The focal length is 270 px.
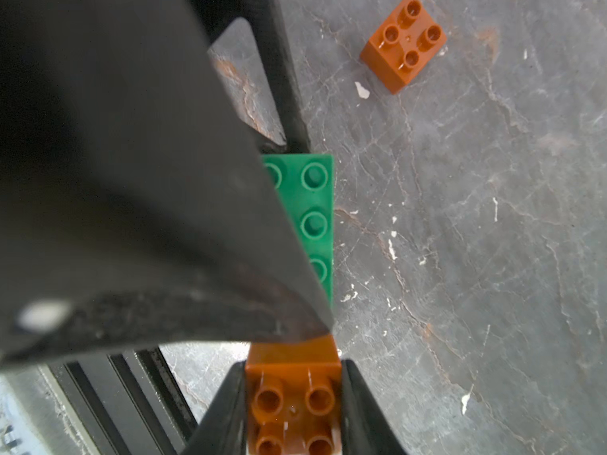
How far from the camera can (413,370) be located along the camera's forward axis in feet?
0.654

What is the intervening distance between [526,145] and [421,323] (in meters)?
0.130

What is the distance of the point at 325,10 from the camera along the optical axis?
0.159 meters

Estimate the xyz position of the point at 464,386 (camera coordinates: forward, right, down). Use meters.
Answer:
(0.205, 0.119, 0.110)

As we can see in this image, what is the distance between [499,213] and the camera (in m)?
0.186

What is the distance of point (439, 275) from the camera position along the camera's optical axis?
0.190 m

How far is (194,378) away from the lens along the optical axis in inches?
7.40

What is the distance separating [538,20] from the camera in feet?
0.556

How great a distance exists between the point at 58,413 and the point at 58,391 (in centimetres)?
1.5

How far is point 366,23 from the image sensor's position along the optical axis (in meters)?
0.162

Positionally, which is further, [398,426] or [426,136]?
[398,426]

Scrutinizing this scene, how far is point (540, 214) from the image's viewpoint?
0.189 m

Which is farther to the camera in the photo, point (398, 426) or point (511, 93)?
point (398, 426)

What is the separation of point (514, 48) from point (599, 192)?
108 millimetres

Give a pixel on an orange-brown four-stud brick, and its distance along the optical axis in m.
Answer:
[293, 397], 0.083 m

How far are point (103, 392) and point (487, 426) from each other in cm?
28.2

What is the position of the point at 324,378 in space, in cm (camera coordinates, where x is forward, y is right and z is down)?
(8.3, 0.6, 4.3)
